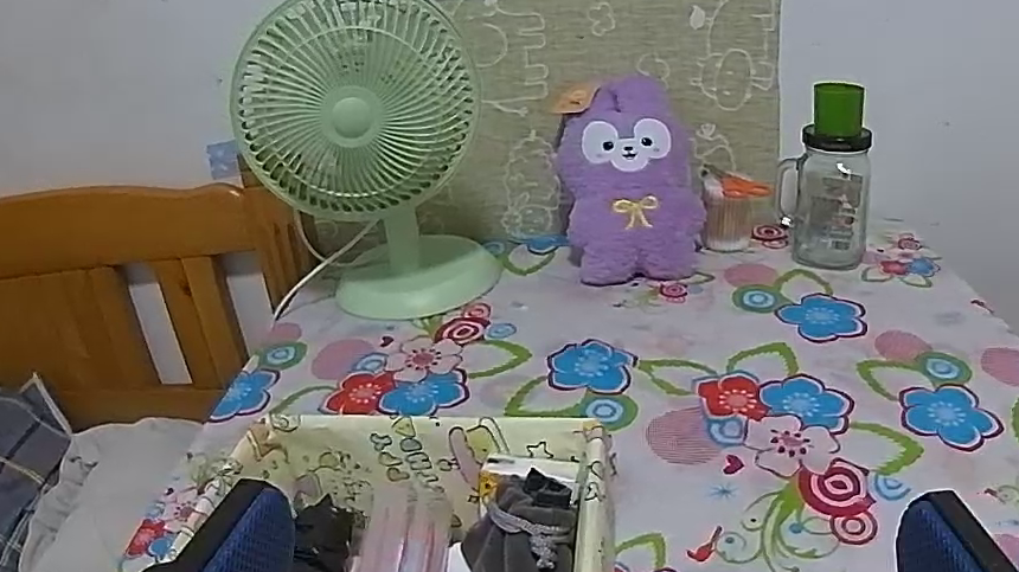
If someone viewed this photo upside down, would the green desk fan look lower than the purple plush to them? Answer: yes
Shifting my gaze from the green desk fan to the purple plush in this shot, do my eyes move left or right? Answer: right
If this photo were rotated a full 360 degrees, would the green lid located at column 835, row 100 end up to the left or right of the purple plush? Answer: right
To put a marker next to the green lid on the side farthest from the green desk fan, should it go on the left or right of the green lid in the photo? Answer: right
